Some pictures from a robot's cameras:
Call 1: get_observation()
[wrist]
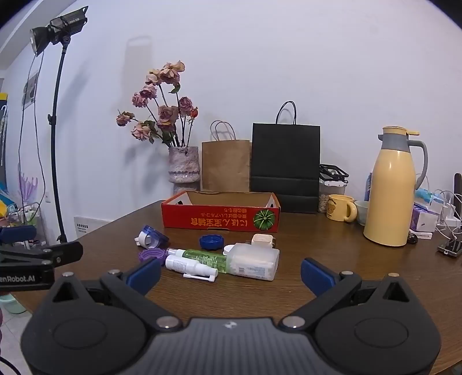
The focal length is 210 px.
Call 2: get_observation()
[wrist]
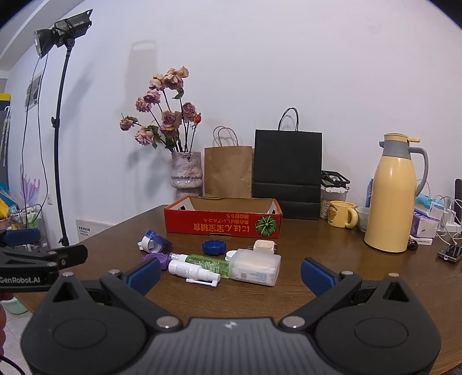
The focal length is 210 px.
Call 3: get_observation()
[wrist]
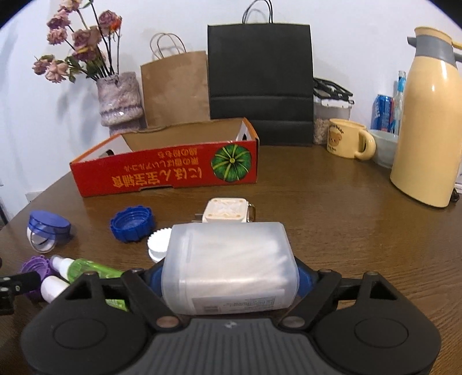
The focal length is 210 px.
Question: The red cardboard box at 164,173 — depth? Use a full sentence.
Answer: The distance between the lens and the red cardboard box at 164,173 is 315mm.

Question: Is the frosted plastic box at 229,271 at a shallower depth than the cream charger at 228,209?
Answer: yes

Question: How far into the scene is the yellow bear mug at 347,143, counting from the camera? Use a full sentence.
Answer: The camera is separated from the yellow bear mug at 347,143 by 415mm.

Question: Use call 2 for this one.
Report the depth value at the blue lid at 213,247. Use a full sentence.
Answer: Looking through the camera, the blue lid at 213,247 is about 461mm away.

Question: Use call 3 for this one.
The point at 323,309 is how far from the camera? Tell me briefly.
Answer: Measured from the camera, the point at 323,309 is 64mm away.

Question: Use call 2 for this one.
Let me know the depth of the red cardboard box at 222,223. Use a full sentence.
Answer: The estimated depth of the red cardboard box at 222,223 from the camera is 580mm.

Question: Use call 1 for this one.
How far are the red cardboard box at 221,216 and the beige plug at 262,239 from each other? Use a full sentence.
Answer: Going straight from the red cardboard box at 221,216 to the beige plug at 262,239 covers 164mm.

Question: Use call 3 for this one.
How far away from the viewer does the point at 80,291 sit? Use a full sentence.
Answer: Seen from the camera, the point at 80,291 lies at a depth of 69mm.

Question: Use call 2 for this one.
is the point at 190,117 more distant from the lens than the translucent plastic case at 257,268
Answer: yes

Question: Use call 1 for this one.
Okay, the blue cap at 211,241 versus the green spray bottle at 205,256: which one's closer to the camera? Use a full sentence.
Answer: Of the blue cap at 211,241 and the green spray bottle at 205,256, the shallower in depth is the green spray bottle.

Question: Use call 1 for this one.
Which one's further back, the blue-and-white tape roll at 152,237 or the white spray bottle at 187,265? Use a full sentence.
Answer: Comparing the white spray bottle at 187,265 and the blue-and-white tape roll at 152,237, the more distant object is the blue-and-white tape roll.

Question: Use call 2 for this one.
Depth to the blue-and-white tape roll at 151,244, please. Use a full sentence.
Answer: From the lens, the blue-and-white tape roll at 151,244 is about 450mm away.

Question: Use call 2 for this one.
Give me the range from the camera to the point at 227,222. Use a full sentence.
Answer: The z-distance from the camera to the point at 227,222 is 578mm.

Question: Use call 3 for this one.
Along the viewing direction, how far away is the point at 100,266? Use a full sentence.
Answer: The range from the camera to the point at 100,266 is 156mm.

